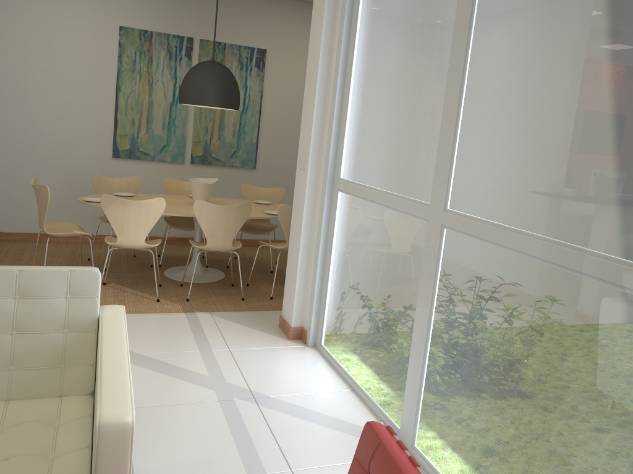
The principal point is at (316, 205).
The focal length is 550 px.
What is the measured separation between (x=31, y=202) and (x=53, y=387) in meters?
4.69

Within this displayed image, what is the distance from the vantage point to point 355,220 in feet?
11.7

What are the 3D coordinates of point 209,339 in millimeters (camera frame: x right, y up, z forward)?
(-775, -983, 3980)

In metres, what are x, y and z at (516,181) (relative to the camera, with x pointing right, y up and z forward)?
(0.80, 0.09, 2.19)

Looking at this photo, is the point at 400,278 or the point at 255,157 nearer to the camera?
the point at 400,278

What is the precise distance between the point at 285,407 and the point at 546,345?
1.65 metres

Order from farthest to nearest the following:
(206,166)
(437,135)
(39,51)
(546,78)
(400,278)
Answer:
(206,166), (39,51), (400,278), (437,135), (546,78)

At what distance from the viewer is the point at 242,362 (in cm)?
365

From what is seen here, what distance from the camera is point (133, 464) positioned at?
8.12ft

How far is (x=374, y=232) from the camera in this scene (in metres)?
3.30

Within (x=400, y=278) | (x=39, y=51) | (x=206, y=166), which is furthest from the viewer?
(x=206, y=166)

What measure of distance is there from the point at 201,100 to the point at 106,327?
335cm

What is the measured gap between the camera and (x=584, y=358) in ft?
6.05

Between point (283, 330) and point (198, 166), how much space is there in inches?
124

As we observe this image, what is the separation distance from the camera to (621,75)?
1.77 metres

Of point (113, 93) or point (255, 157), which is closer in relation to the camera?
point (113, 93)

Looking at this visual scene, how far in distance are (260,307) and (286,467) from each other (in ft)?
7.55

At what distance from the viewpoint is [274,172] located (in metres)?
7.15

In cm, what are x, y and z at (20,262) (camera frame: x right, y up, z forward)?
(-292, -57, 540)

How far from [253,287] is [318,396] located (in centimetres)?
223

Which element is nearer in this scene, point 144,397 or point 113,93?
point 144,397

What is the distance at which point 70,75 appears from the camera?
6125 millimetres

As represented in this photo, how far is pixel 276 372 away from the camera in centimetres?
356
